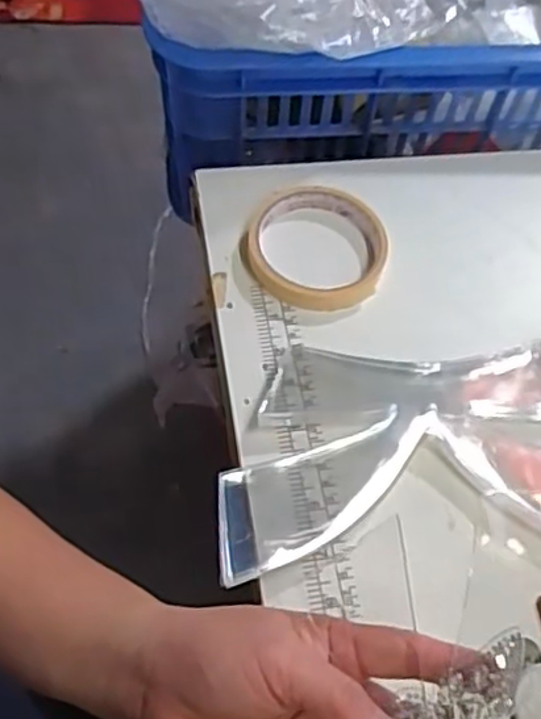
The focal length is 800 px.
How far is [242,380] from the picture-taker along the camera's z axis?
471 millimetres

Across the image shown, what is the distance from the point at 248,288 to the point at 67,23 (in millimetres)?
1408

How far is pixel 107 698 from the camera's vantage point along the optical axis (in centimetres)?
32.3

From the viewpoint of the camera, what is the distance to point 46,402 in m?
1.303

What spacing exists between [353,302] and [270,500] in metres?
0.144

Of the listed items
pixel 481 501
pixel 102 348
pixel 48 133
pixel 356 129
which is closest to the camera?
pixel 481 501

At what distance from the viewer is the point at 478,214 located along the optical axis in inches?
21.68

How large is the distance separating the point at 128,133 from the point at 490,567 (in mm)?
1273

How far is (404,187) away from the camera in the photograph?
21.98 inches

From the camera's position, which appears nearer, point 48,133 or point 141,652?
point 141,652

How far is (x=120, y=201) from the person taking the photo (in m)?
1.450

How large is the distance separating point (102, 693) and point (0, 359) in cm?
109.1

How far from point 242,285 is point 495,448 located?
18.4 centimetres

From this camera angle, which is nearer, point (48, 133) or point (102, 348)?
point (102, 348)

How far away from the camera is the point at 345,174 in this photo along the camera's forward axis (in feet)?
1.835

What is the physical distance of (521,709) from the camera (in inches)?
15.37

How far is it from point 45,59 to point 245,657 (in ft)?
5.237

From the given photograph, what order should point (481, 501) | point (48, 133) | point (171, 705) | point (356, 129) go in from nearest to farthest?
point (171, 705)
point (481, 501)
point (356, 129)
point (48, 133)

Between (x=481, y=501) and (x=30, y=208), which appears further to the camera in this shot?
(x=30, y=208)

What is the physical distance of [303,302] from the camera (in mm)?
498

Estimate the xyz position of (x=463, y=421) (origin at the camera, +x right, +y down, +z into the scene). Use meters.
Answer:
(0.111, 0.036, 0.454)

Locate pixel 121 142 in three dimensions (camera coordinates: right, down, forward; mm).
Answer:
(-277, -403, 1509)

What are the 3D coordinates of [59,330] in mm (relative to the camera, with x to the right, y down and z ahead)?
(-358, -48, 1358)
